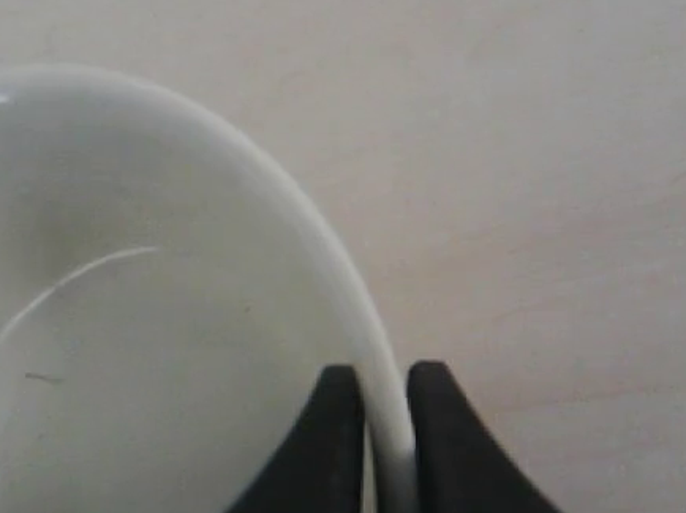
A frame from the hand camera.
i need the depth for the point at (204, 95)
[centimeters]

17.3 cm

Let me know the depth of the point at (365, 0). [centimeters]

16.1 cm

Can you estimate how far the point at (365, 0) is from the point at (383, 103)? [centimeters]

2.3 cm

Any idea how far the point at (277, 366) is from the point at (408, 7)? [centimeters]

7.6 cm

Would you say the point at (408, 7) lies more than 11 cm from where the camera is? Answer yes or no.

yes

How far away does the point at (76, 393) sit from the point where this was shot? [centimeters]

15.6 cm

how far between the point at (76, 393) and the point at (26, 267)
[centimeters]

2.6 cm

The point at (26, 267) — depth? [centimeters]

15.5 cm

